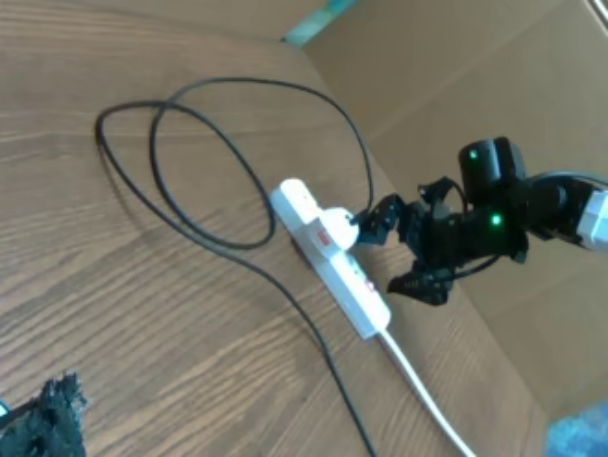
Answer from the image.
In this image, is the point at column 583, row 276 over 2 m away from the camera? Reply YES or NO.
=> NO
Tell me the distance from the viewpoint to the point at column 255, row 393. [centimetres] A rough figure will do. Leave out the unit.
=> 52
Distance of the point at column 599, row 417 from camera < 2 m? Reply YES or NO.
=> YES
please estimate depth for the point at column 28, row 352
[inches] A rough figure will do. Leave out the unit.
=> 16
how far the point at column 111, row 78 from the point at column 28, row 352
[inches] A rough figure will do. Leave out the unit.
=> 12
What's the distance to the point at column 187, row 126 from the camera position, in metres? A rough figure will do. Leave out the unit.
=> 0.66
